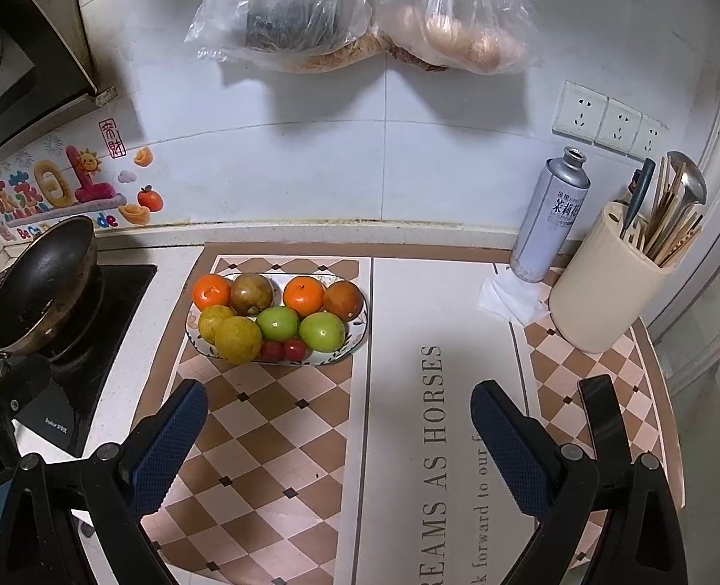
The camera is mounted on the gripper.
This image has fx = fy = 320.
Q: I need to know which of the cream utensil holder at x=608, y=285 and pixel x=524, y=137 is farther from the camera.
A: Pixel x=524, y=137.
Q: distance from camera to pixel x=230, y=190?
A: 51.6 centimetres.
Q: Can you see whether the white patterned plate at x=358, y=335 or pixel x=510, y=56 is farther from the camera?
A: The white patterned plate at x=358, y=335.
